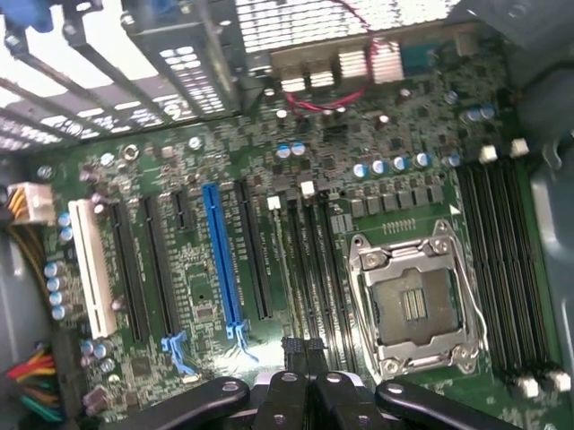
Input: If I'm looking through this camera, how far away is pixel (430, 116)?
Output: 23.4 centimetres.
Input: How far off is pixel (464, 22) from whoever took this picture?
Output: 20.3 centimetres.
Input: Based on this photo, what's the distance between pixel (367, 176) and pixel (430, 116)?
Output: 5.9 centimetres.
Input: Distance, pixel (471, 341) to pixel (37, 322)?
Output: 27.9 centimetres.
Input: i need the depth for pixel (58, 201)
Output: 23.1 centimetres.
